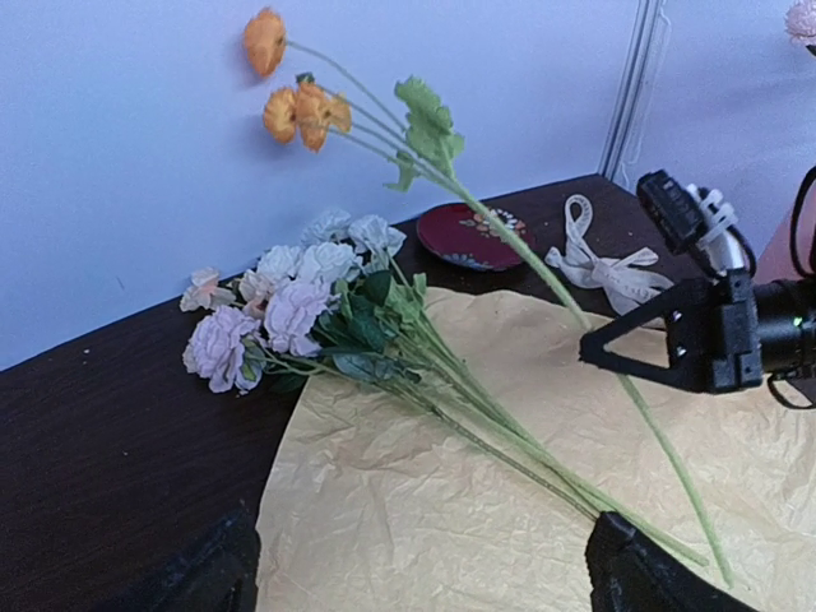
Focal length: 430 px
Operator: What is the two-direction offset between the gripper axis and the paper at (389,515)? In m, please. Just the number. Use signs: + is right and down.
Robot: -0.025, 0.168
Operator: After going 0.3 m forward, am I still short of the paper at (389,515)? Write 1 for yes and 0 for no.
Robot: 0
